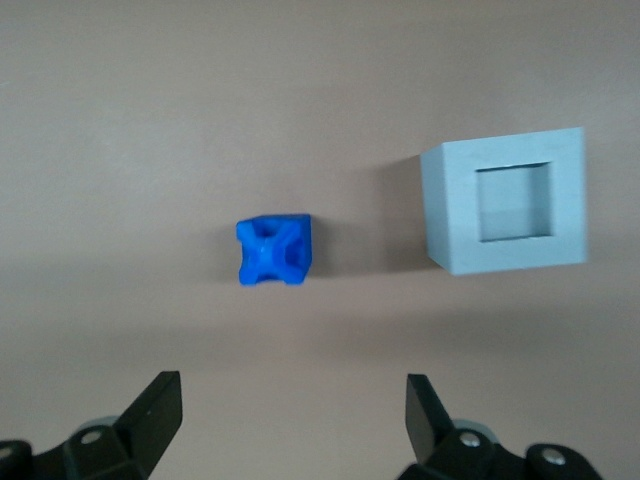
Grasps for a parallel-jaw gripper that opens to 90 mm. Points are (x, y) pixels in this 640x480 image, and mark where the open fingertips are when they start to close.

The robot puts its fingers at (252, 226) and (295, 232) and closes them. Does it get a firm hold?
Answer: No

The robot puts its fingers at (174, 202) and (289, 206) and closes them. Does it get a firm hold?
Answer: No

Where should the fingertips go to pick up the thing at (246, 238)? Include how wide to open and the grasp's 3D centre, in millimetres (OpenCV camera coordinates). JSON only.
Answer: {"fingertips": [[231, 249], [319, 248]], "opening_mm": 65, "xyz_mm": [-36, 6, 285]}

